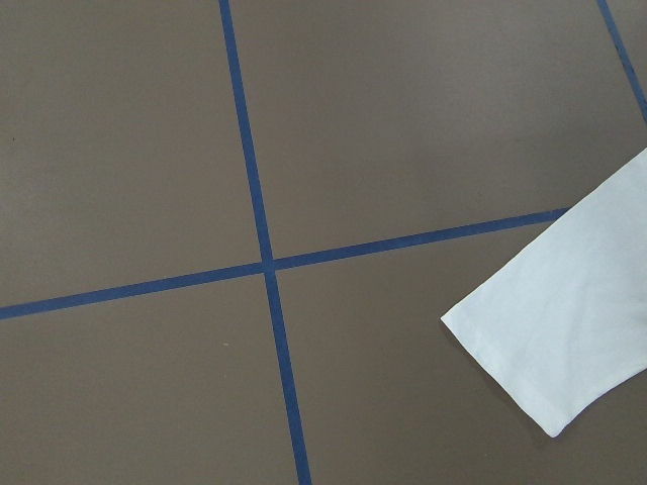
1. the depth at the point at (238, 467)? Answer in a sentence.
From the viewpoint of this photo, the point at (238, 467) is 36.9 cm away.
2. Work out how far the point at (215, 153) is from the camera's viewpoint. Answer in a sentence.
The scene depth at the point at (215, 153) is 43.3 cm.
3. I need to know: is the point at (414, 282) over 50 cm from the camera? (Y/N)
N.
